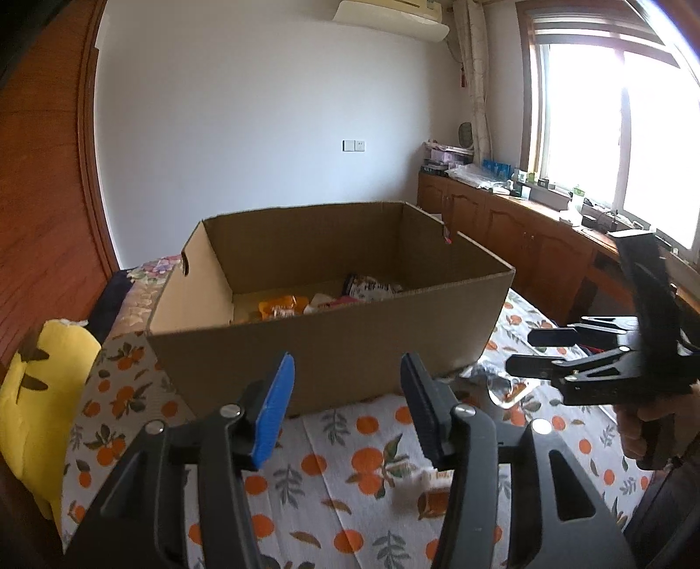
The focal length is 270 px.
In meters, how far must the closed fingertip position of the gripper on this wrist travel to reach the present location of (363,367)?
0.09

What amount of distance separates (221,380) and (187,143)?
1.90 metres

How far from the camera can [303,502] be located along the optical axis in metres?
0.16

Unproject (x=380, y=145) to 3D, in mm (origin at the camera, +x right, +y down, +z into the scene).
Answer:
(245, -1129, 1863)

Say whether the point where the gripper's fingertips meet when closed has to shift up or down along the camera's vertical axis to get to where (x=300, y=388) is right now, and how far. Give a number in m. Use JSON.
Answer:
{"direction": "down", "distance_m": 0.042}

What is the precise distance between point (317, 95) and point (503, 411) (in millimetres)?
2012

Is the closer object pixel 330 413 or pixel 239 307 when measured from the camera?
pixel 330 413

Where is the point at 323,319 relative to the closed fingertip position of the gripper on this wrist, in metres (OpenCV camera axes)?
(-0.016, -0.017, 0.035)

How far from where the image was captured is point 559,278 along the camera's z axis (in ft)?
3.53

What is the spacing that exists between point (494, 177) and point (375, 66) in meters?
1.22

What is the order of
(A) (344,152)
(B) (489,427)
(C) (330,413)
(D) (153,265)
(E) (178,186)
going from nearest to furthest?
(B) (489,427), (C) (330,413), (D) (153,265), (E) (178,186), (A) (344,152)

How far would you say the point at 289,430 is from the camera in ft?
0.70

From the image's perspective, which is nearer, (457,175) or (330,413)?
(330,413)

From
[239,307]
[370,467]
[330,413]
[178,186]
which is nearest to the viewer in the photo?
[370,467]

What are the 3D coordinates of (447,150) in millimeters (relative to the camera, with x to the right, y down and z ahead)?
(756, -1072, 1765)

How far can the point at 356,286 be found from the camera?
1.266ft

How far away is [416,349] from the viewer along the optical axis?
22.1 centimetres

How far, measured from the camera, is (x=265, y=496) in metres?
0.16

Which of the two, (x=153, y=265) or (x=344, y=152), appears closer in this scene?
(x=153, y=265)

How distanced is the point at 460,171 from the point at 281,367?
1.94 meters

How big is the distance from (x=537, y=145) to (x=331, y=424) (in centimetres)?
212.7

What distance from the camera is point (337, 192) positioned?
1.97m

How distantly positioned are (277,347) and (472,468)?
14.1cm

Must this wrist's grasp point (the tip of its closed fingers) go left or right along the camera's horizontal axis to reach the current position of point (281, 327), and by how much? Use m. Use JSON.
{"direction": "left", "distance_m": 0.041}

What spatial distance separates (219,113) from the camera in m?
1.36

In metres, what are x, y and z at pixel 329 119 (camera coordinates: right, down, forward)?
(-0.140, -1.225, 1.641)

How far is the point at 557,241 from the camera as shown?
1048 mm
